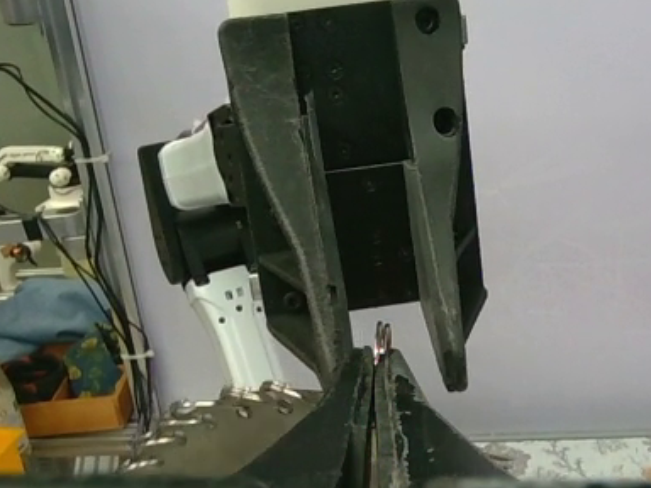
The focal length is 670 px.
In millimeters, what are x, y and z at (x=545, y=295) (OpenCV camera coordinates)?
(280, 66, 825)

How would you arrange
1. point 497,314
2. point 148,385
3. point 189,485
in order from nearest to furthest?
point 189,485 < point 497,314 < point 148,385

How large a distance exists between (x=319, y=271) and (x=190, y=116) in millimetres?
644

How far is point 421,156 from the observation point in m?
0.193

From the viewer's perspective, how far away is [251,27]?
7.97 inches

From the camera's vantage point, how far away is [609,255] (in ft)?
2.613

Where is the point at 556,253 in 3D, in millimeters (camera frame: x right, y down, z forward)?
(287, 11, 804)

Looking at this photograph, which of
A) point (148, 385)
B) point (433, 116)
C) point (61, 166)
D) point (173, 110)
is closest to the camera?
point (433, 116)

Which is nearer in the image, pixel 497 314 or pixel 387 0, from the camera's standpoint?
pixel 387 0

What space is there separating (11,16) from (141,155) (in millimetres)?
299

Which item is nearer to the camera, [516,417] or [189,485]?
[189,485]

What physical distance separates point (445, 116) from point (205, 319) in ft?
1.375

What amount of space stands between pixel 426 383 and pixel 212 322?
0.411 m

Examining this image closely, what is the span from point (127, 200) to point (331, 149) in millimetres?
659

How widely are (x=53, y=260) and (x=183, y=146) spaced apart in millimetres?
960

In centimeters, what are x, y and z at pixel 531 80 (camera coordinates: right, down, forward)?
(23.1, -18.3, 73.6)

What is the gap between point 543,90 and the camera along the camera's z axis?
0.738 m

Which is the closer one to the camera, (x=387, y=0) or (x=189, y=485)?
(x=189, y=485)

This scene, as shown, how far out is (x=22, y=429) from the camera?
0.805 metres

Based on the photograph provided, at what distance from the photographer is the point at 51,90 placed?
814 millimetres

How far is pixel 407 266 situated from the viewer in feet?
0.751

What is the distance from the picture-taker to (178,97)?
77.8cm

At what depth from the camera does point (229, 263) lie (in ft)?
1.922
